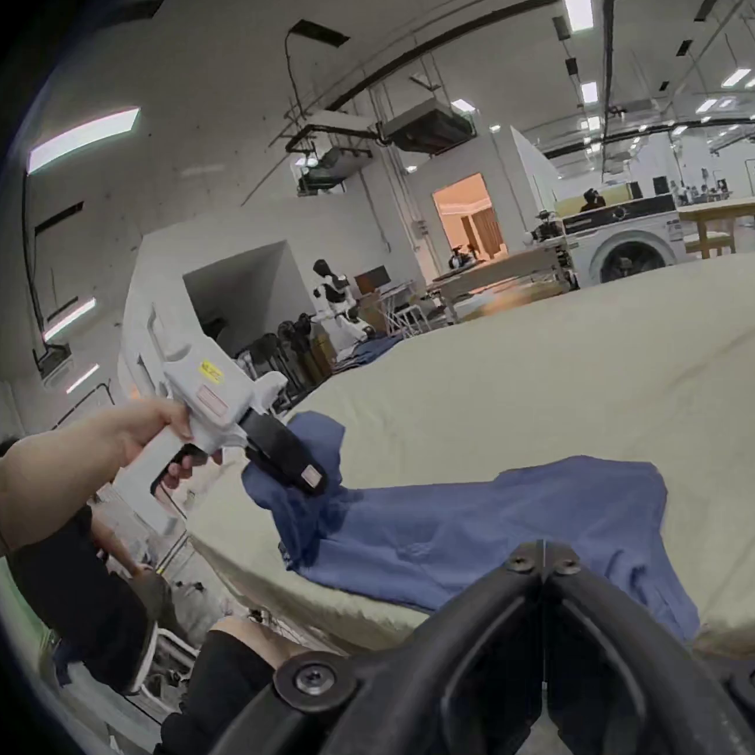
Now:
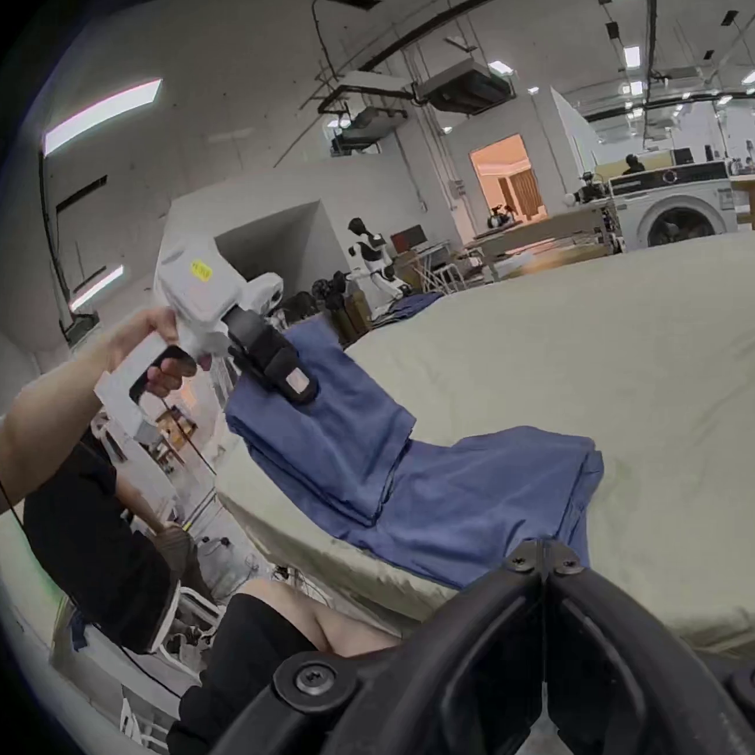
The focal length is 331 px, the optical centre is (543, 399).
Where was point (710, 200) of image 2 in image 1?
[659, 232]
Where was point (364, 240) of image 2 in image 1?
[328, 282]
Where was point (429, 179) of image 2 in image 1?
[393, 220]
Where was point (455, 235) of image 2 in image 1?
[418, 275]
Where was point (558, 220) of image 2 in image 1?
[516, 259]
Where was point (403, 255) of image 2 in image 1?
[367, 296]
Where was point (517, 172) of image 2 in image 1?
[478, 211]
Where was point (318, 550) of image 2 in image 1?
[294, 593]
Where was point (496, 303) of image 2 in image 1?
[454, 346]
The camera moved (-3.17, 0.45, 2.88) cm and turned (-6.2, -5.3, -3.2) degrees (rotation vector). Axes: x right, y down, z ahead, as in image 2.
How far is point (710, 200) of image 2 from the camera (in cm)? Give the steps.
In image 1: (659, 232)
Lens distortion: too large to triangulate
Estimated depth ≈ 124.7 cm
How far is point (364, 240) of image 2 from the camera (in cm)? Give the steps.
In image 1: (328, 282)
Lens distortion: too large to triangulate
Estimated depth ≈ 329.9 cm
